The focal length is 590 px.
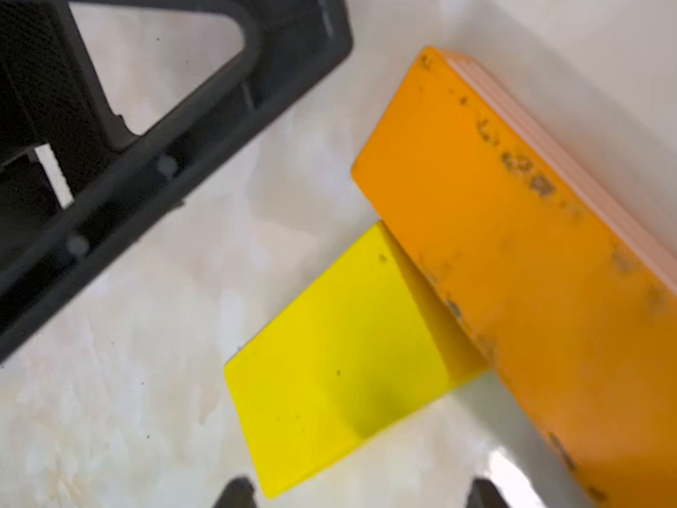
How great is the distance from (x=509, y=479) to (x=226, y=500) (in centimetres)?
5.0

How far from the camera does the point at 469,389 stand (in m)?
0.112

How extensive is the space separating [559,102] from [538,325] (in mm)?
35

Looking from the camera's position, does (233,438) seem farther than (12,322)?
Yes

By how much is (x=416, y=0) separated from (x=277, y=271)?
0.070m

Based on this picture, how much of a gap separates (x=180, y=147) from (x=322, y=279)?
42 mm

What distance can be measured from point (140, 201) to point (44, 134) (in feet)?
0.162

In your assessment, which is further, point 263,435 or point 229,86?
point 263,435

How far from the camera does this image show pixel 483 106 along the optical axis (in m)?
0.090

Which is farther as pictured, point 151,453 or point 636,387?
point 151,453

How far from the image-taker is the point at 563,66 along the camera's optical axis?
94mm

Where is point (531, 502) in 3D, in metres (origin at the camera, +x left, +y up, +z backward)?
(-0.034, -0.040, -0.104)

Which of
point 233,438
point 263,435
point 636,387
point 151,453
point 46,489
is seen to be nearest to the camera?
point 636,387

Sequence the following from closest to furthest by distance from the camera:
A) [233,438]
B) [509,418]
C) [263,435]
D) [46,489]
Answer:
[509,418] → [263,435] → [233,438] → [46,489]

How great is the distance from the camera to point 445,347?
99 mm

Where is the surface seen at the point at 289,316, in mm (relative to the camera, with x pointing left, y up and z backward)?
(10, -11, -125)

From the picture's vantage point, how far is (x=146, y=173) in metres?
0.084

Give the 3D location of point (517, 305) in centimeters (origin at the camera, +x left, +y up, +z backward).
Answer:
(-2.7, -0.7, -8.8)

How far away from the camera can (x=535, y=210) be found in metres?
0.085

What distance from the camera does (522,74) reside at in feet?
0.326

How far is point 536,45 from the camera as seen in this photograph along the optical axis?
0.318ft

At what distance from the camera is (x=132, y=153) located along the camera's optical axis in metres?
0.082

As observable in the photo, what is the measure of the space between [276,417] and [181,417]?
6.9 centimetres
